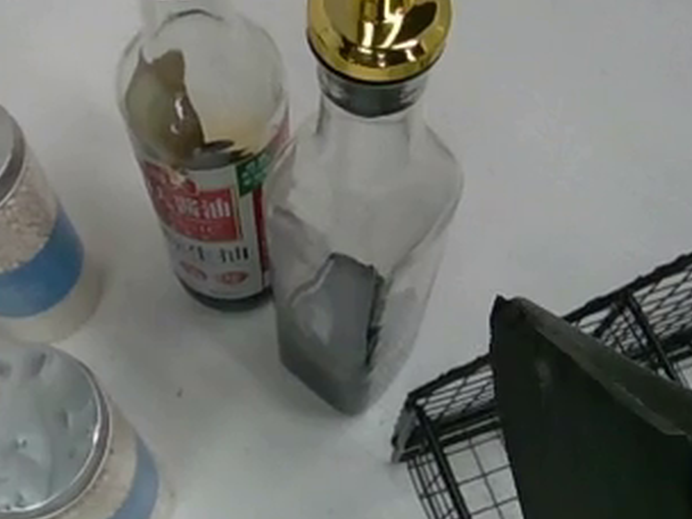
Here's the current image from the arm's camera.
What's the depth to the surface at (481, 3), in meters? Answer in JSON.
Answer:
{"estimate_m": 0.553}
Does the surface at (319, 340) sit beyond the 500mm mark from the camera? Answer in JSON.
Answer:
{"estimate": false}
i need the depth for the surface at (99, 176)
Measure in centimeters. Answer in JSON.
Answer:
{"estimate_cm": 49.3}
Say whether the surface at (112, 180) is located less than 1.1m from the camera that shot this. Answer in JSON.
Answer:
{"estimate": true}
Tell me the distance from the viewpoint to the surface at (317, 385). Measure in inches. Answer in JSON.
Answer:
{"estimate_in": 17.1}
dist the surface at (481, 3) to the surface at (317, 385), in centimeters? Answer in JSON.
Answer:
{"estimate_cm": 26.6}
